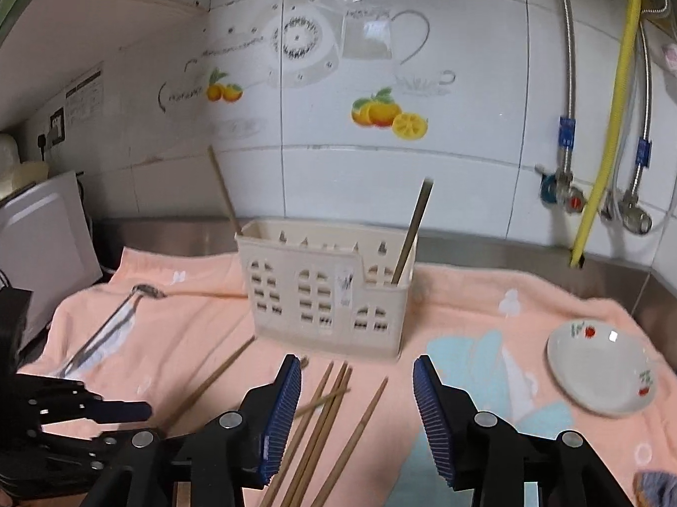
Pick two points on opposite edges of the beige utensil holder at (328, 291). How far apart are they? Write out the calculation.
Actual span: about 14.8 cm
Opposite edges: (316, 349), (327, 224)
Span in pixels = sqrt((327 - 316)^2 + (349 - 224)^2) = 125 px
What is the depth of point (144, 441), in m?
0.061
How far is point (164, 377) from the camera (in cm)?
31.0
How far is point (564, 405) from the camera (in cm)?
28.0
